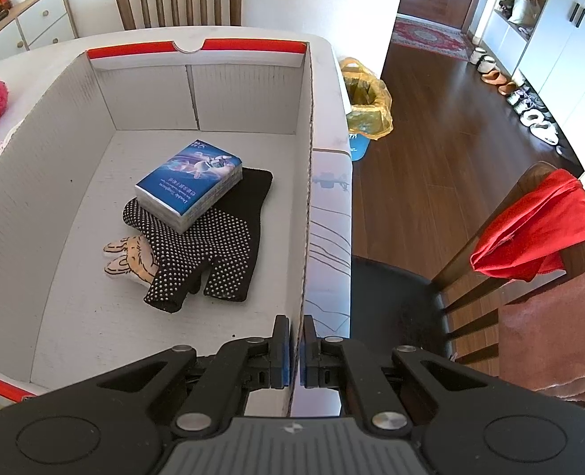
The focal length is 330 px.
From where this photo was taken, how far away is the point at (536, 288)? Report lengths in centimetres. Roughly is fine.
35 centimetres

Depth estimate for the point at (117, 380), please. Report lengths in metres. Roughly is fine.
0.06 metres

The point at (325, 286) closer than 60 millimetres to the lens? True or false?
false

